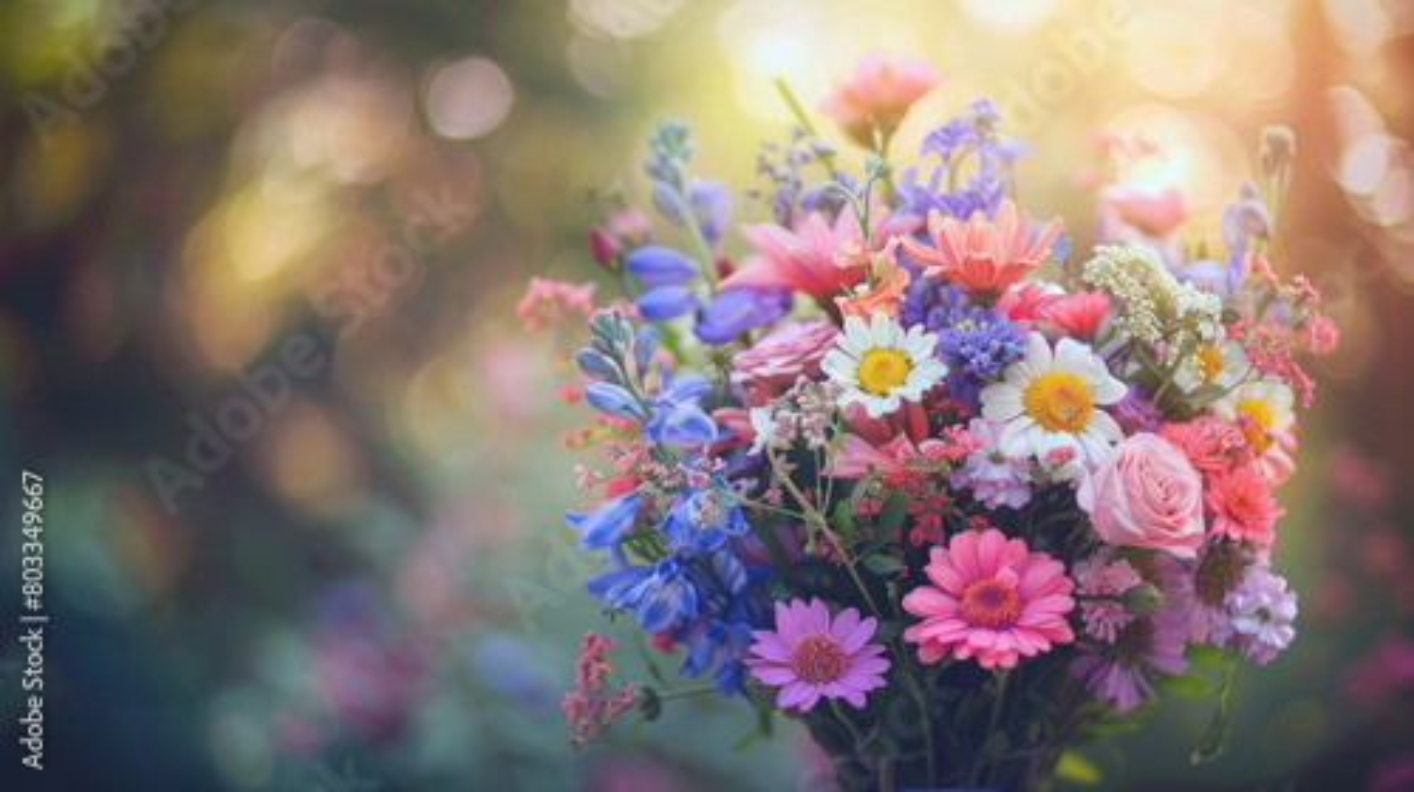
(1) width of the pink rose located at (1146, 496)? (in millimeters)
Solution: My estimate is 47 mm.
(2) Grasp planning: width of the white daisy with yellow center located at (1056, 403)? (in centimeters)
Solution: About 5.5 cm across.
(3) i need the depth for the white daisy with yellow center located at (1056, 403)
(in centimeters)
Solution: I'd say 72.5 cm.
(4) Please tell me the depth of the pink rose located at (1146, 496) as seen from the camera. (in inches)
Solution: Somewhere near 27.6 in.
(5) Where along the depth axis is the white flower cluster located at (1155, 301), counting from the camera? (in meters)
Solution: Maybe 0.739 m.
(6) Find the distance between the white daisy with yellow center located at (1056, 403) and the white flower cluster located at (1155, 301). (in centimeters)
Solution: Roughly 6.0 cm.
